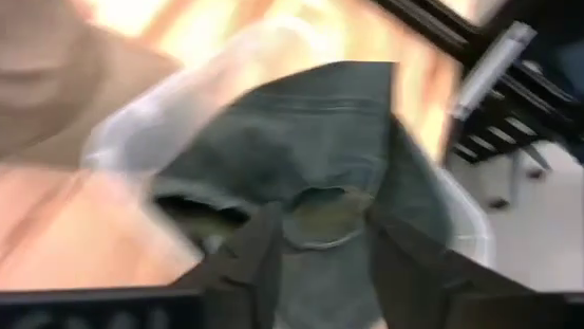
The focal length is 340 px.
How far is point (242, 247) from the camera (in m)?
0.075
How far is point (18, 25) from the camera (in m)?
0.247
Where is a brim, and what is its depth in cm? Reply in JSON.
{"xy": [137, 67], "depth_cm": 31.9}
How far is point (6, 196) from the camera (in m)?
0.283
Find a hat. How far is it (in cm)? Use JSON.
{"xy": [51, 72], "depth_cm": 25.8}
